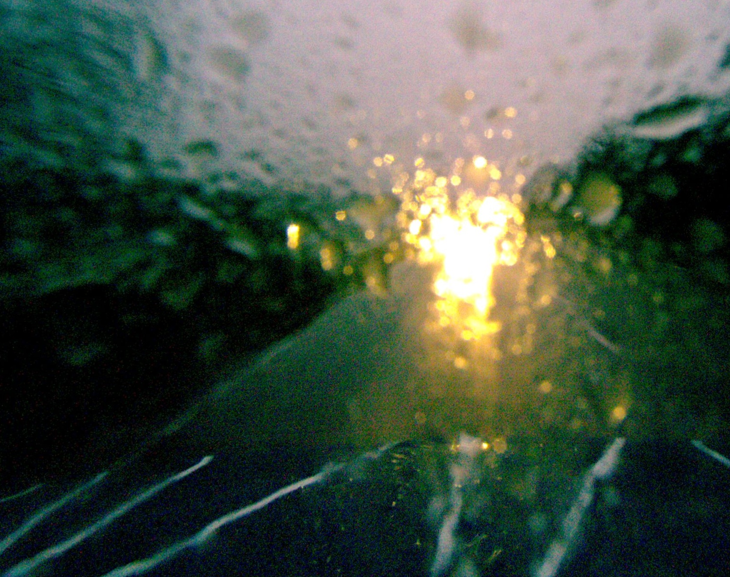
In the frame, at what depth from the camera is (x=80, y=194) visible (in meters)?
13.8

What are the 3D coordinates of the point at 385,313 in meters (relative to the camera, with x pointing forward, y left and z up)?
(7.89, -0.41, -0.42)

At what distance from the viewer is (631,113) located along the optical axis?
123 feet

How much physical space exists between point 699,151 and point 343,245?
54131 millimetres

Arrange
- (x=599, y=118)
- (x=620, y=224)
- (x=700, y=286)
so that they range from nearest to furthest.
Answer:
(x=700, y=286) < (x=620, y=224) < (x=599, y=118)

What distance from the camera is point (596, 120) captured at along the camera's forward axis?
3147cm

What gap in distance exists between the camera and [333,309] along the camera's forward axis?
8.87 metres

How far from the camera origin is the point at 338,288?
1090 centimetres

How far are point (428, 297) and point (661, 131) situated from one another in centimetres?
1961

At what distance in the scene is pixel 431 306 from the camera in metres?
8.14

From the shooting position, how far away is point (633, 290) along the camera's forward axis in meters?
8.23

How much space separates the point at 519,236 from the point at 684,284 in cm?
2016

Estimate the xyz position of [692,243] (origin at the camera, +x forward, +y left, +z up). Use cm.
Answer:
(1510, -1295, 156)

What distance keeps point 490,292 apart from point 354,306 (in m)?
2.74

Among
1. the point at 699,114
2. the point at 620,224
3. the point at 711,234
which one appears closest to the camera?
the point at 711,234

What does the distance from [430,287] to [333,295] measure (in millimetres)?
2124

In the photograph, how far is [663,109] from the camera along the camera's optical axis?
66.3 feet

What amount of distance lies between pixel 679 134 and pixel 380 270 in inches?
792

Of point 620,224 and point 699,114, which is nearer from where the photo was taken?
point 699,114

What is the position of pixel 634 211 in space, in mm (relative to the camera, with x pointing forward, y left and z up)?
(25426, -17491, 4718)

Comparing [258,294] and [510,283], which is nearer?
[510,283]

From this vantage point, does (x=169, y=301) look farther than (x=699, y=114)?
No

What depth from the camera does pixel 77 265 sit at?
51017 millimetres
